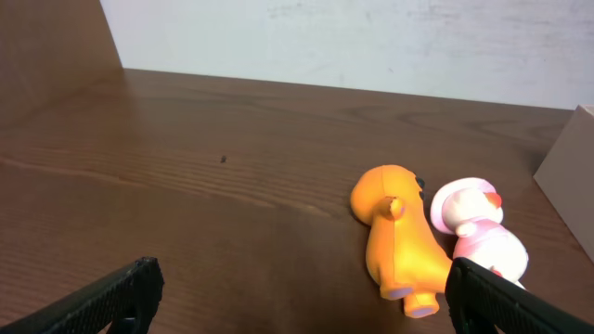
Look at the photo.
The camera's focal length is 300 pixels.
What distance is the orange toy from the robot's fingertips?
Estimated at 15.7 cm.
